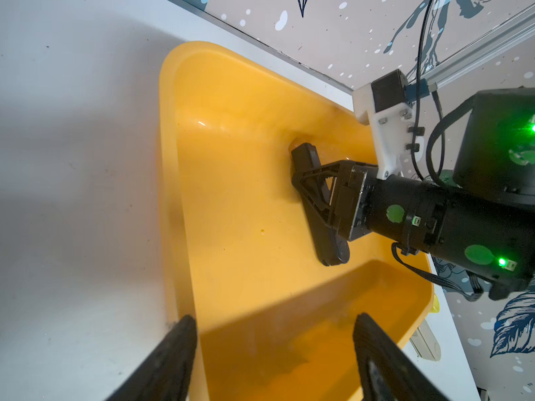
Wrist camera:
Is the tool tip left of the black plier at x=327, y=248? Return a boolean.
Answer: true
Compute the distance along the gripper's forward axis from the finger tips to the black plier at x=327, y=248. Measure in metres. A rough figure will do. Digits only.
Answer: 0.14
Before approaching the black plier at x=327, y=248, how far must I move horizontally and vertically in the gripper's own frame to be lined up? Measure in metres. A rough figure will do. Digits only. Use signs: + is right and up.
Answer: 0.06, -0.08
